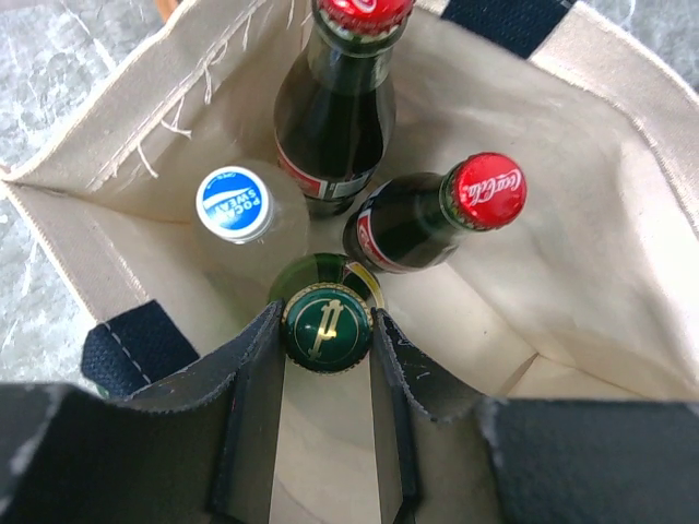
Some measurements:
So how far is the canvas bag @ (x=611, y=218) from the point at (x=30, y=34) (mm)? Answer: 467 mm
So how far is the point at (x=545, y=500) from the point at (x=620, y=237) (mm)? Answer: 217 mm
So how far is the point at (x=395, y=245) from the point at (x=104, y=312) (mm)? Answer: 143 mm
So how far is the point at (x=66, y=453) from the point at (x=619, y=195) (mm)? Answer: 220 mm
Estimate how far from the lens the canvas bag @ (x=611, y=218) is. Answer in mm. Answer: 206 mm
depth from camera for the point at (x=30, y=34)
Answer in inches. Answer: 14.4 in
